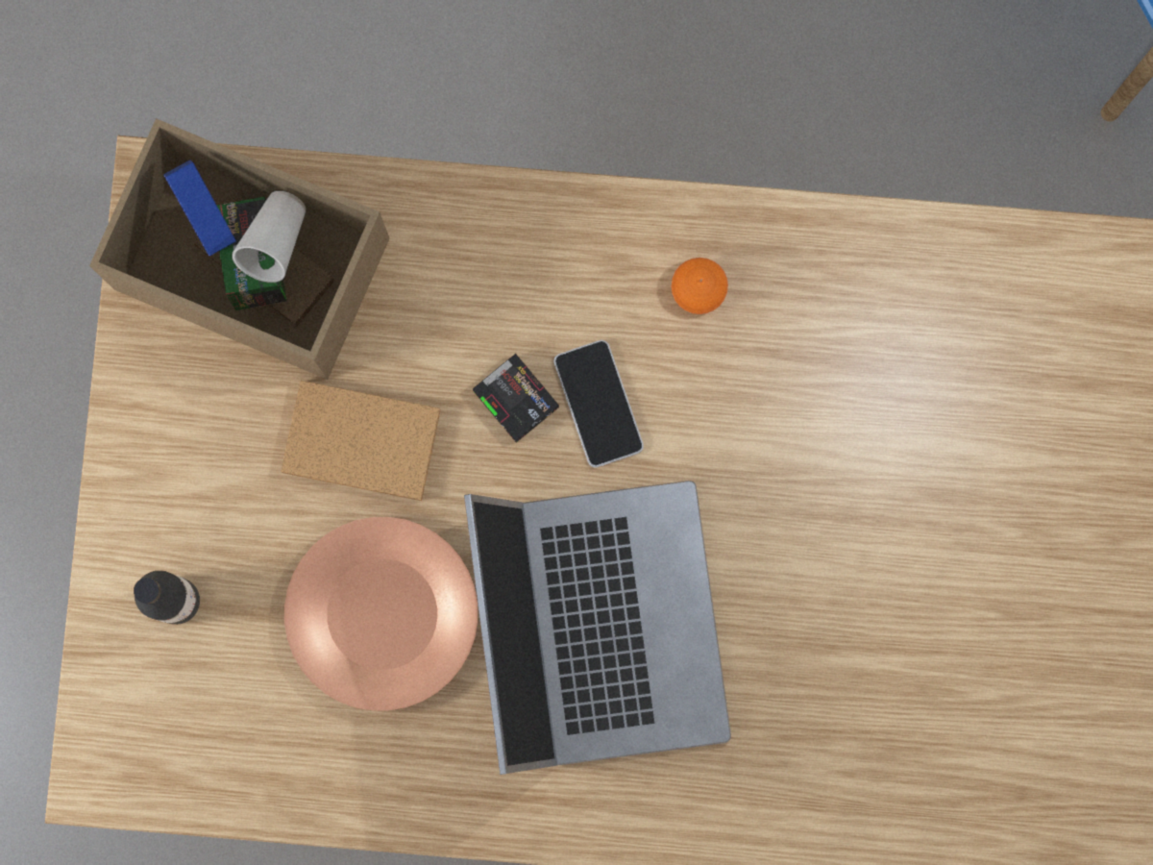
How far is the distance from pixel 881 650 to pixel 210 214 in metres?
1.001

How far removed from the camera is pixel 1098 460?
3.306m

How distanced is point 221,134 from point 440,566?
1.041 m

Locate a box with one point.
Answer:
[360, 440]

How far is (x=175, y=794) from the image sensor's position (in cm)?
325.9

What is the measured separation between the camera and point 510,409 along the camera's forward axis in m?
3.288

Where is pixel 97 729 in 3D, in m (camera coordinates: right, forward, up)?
(-0.604, 3.269, -0.374)

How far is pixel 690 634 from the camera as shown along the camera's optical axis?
3269 mm

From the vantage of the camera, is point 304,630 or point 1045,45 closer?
point 304,630

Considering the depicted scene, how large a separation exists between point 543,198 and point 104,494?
678mm

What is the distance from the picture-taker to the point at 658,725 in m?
3.256

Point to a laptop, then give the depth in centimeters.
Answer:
(597,625), 327.1 centimeters

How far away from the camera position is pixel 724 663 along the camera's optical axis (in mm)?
3277

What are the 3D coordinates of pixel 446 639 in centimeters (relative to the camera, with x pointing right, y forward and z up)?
(-16.4, 327.1, -26.1)

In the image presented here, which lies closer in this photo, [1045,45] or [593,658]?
[593,658]

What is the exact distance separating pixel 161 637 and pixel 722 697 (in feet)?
2.337

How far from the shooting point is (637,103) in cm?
401.9

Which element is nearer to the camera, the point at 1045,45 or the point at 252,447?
the point at 252,447

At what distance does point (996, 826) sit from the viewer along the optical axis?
3252 millimetres
